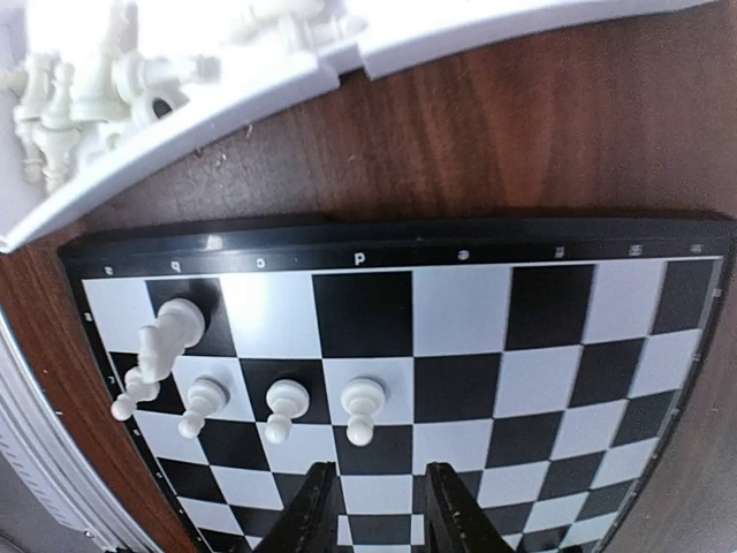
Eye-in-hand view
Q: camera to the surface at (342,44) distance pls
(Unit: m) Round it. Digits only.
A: 0.08
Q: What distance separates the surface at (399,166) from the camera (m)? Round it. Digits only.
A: 0.12
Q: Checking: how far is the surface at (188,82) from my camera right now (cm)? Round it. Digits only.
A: 11
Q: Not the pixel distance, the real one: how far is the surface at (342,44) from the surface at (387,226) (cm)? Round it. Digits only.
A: 6
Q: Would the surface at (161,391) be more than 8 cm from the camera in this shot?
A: yes
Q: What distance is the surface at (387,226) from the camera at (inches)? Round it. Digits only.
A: 5
